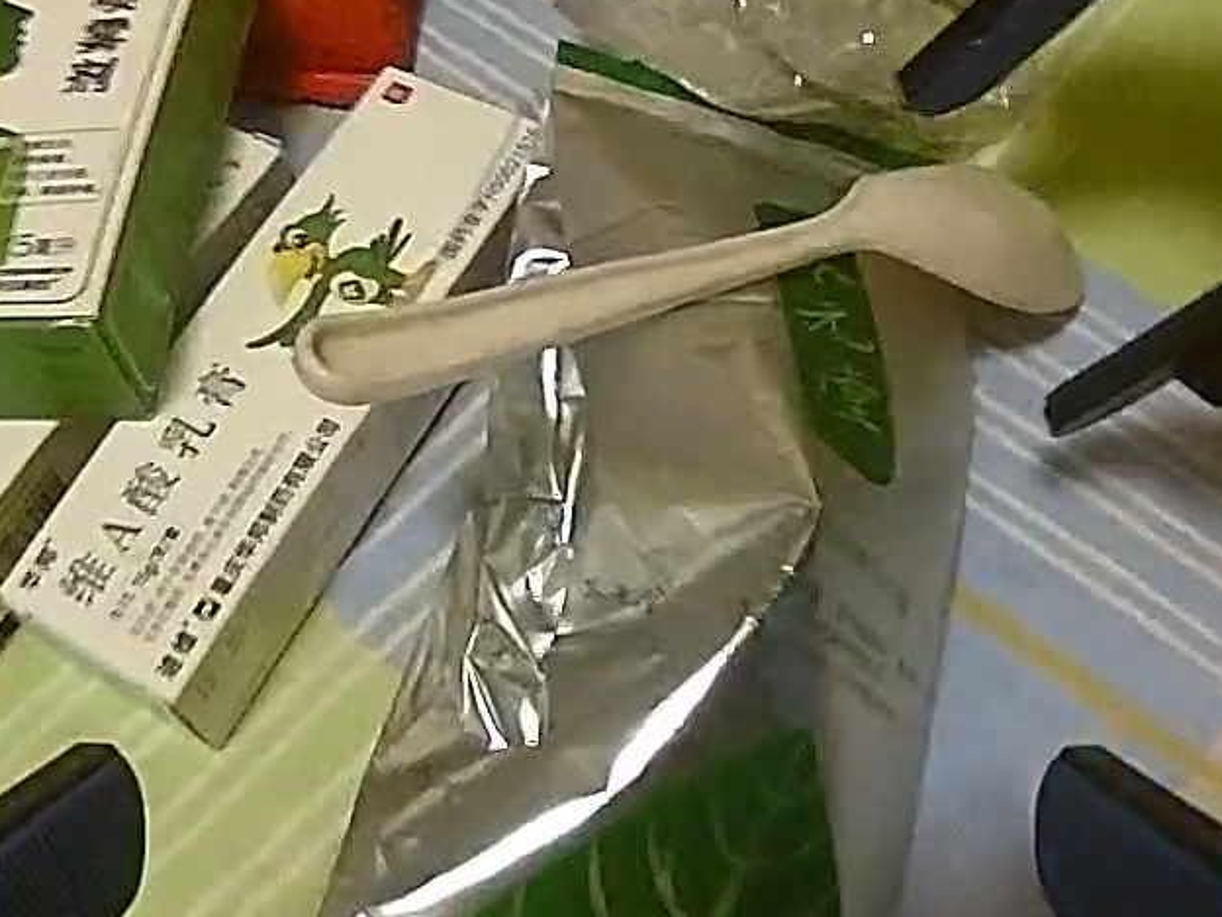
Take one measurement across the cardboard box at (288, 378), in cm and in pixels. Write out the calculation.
Physical size: about 4.5 cm
Edges: (194, 317), (407, 457)
Apparent size = sqrt((407 - 194)^2 + (457 - 317)^2) = 255 px
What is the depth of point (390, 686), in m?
0.243
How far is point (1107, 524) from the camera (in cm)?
24.6
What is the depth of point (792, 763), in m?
0.191
